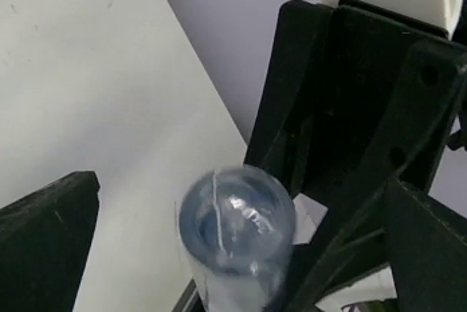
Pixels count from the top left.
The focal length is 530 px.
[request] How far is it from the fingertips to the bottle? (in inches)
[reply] 0.4 in.
